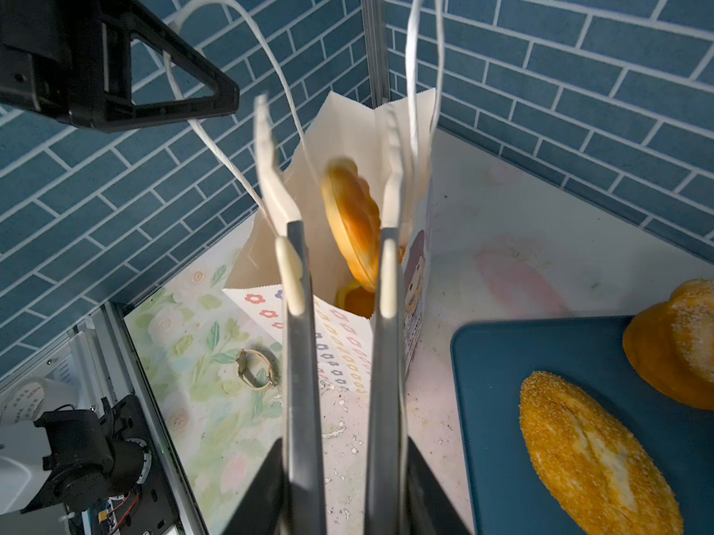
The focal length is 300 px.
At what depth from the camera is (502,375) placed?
40.0 centimetres

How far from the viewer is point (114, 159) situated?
459 mm

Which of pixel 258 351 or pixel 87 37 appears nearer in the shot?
pixel 87 37

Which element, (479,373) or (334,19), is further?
(334,19)

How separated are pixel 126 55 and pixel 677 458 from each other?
0.567m

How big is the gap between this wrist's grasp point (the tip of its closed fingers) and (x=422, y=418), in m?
0.338

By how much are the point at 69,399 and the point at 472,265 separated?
69.7 centimetres

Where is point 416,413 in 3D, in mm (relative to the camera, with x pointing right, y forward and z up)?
(77, 394, -181)

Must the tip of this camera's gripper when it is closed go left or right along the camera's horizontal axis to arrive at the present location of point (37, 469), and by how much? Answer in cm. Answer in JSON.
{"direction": "left", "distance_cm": 29.5}

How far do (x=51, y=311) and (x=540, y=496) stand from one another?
79.5 centimetres

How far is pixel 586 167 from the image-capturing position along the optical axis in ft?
1.678

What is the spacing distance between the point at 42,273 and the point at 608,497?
0.806 meters

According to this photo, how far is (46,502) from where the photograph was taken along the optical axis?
0.267 metres

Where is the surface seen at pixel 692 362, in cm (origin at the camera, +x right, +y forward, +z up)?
(32.4, 30.8, -8.6)

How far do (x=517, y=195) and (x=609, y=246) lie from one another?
14.8 centimetres

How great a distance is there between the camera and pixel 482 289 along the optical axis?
468 mm

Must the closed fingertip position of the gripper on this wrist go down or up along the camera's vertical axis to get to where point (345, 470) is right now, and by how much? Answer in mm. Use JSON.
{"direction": "down", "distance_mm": 188}

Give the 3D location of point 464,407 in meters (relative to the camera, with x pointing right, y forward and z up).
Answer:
(0.136, 0.387, -0.168)

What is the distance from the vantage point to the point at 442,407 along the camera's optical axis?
1.293 ft

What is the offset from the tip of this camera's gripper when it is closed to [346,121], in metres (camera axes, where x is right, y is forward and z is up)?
(-0.004, 0.200, 0.183)

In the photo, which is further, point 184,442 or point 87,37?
point 184,442

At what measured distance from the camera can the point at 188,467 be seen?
0.401 metres

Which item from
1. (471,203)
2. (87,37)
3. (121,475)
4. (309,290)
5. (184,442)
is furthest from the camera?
(471,203)

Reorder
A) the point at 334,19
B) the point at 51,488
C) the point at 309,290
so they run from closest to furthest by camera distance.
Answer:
the point at 309,290 < the point at 51,488 < the point at 334,19

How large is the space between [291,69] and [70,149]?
385mm

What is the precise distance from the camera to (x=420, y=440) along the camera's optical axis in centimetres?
37.9

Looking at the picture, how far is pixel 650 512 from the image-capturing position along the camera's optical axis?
0.279 m
